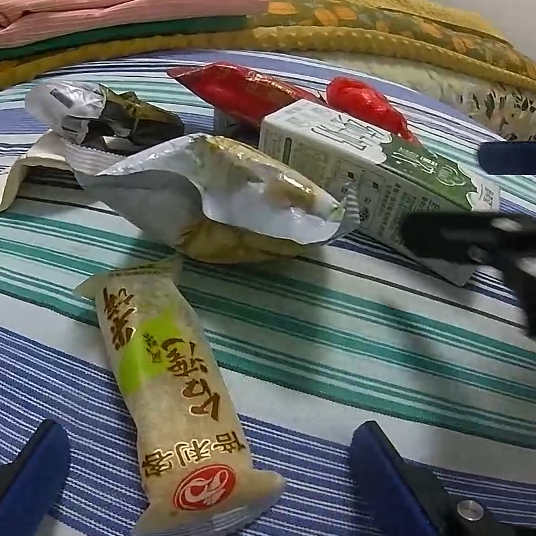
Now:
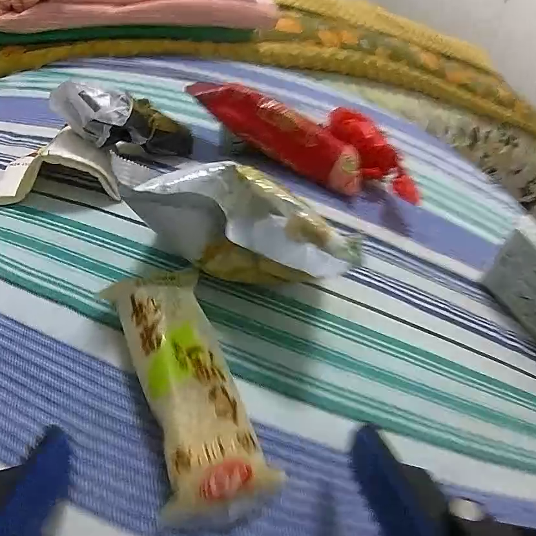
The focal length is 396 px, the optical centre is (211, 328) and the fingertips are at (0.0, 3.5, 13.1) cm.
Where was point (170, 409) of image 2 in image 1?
[139, 408]
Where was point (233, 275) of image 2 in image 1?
[220, 257]
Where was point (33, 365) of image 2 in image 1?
[15, 370]
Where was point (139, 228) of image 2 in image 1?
[122, 220]
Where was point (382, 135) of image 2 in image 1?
[385, 102]
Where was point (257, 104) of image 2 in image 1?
[245, 79]
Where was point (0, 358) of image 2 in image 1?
out of view
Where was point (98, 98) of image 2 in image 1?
[70, 94]
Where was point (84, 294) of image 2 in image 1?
[65, 293]
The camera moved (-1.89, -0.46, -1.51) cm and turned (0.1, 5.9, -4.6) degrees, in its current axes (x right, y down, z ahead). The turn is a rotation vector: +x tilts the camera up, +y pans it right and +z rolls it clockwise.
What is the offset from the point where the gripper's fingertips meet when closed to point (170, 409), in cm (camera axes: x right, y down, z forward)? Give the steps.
Match in image 1: (139, 408)
Lens distortion: small
With the camera's turn undone = (139, 408) rotated by (-0.1, -5.9, 4.6) degrees = (89, 403)
Shift in x = 89 - 170 = -81 px
Pixels from centre = 89 - 211 = -122 px
Depth = (focal length * move right - pixels from centre * move ahead) / shift = (396 * (-1.89) - (-122) * (-1.51)) / (-81) = (-748.44 - 184.22) / (-81) = -932.66 / (-81) = 11.5 cm
Right of the camera = (x - centre x) * depth / focal length = (170 - 211) * 11.5 / 396 = -1.2 cm
Down from the camera = (y - centre y) * depth / focal length = (409 - 328) * 11.5 / 396 = 2.4 cm
Offset = (right, down, depth) - fingertips = (-1.2, 2.4, 11.5) - (0.0, 3.5, 13.1) = (-1.2, -1.1, -1.6) cm
Between the fingers? maybe
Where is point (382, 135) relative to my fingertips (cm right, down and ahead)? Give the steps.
Match in image 1: (385, 102)
Lens distortion: too large to triangulate
Depth: about 24.2 cm
Right of the camera: about 12.4 cm
Down from the camera: about -13.9 cm
Offset = (right, down, depth) - fingertips = (12.4, -13.9, 24.2) - (0.0, 3.5, 13.1) = (12.4, -17.4, 11.1) cm
Between the fingers? no
